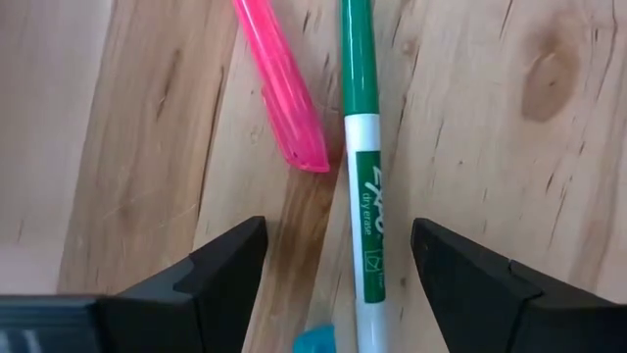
how far the pink marker at <284, 88> from the spot at pixel <510, 82>
(Unit: centimetres)

approximately 8 cm

What's the straight distance from the spot at pixel <83, 105> over to the green-and-white marker at <362, 196>? (Unit: centimetres)

approximately 10 cm

So how far away from us is the green-and-white marker at <362, 196> in this picture? (Unit: centimetres)

approximately 10 cm

